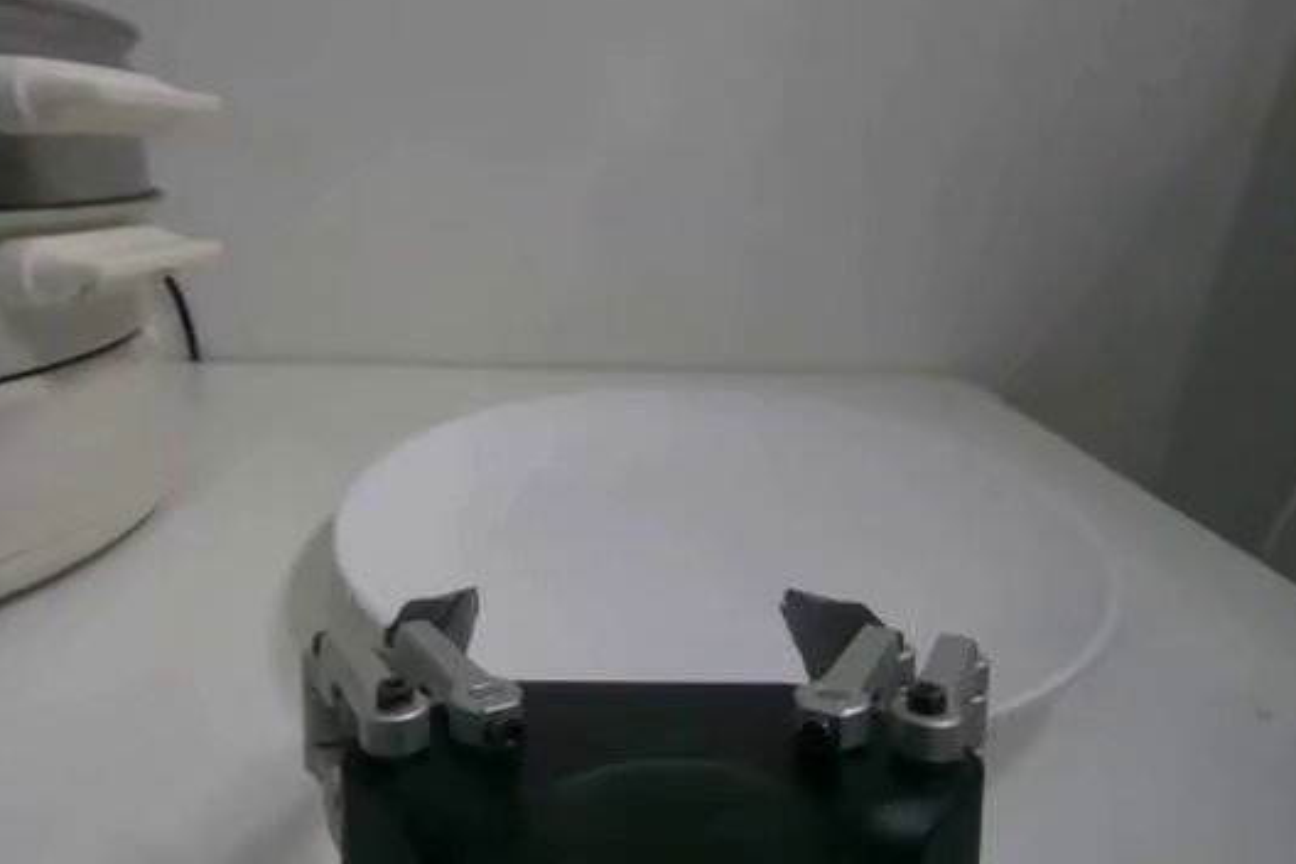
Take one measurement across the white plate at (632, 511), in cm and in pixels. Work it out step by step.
Physical span ≈ 29.8 cm
Opposite edges: (340, 512), (1114, 570)
Span in the image = √((1114 - 340)² + (570 - 512)²) = 776 px
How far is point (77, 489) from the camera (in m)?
0.33
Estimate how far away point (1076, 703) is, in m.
0.27
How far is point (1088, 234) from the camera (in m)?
0.63
